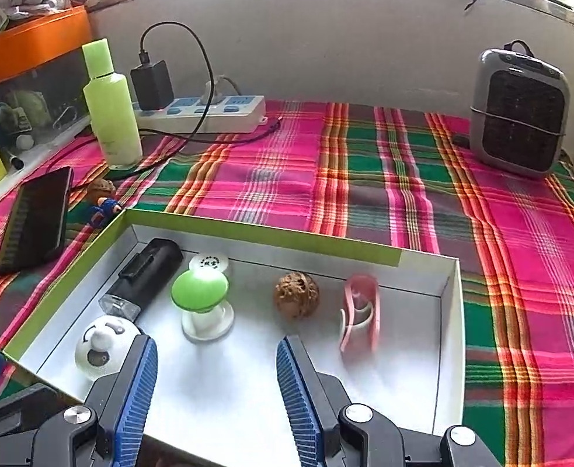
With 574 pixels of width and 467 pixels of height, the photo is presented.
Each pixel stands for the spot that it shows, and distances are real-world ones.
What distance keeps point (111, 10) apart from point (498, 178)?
673 millimetres

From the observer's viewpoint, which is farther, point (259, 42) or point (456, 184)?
point (259, 42)

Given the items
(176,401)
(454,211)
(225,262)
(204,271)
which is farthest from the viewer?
(454,211)

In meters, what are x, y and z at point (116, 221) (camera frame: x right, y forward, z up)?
(-0.127, 0.249, 0.010)

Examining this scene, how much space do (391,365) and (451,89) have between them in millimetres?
506

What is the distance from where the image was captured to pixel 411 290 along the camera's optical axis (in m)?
0.229

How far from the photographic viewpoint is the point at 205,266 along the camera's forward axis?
8.93 inches

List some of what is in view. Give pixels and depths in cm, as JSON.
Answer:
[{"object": "pink plastic clip", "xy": [361, 314], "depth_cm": 20.5}, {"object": "brown wrinkly walnut", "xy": [296, 293], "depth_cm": 20.5}]

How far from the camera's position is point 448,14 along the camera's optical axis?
1.481 feet

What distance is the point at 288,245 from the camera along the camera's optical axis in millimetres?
237

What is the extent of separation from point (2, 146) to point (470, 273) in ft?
2.291

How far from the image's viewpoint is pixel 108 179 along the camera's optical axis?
1.209ft

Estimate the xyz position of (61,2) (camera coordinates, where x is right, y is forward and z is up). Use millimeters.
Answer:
(-341, 414, 394)

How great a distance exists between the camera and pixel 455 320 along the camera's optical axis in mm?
181

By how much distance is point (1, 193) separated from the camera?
0.378 m

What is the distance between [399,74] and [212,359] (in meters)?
0.525

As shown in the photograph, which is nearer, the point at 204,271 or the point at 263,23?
the point at 204,271

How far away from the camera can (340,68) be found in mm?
545
